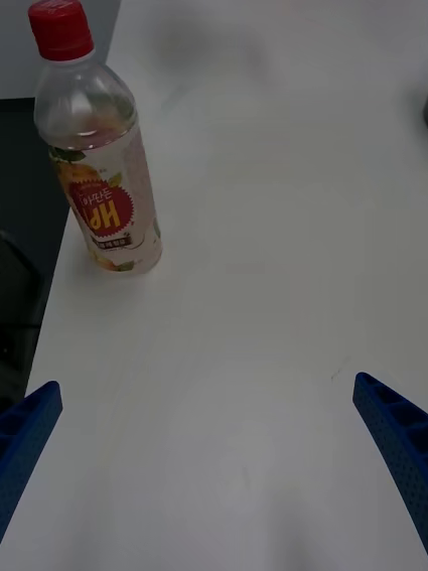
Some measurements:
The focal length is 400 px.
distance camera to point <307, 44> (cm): 61.6
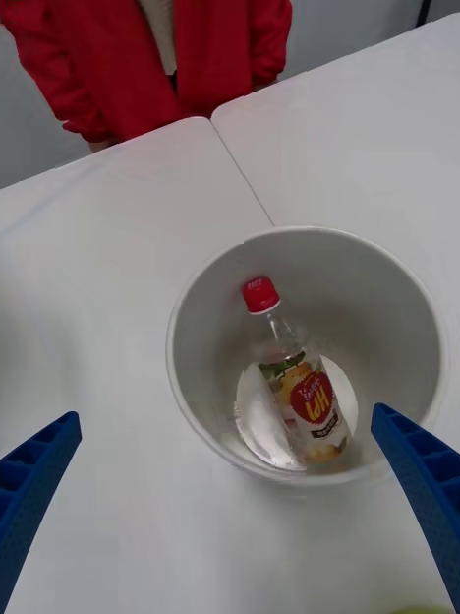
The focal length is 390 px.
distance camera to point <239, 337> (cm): 44.4
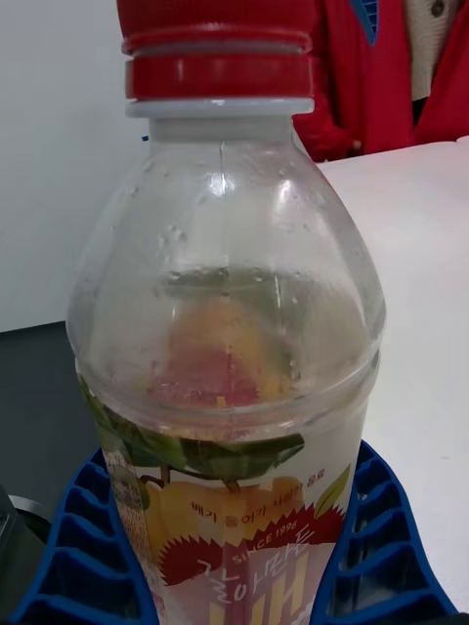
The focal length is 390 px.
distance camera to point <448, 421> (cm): 23.8
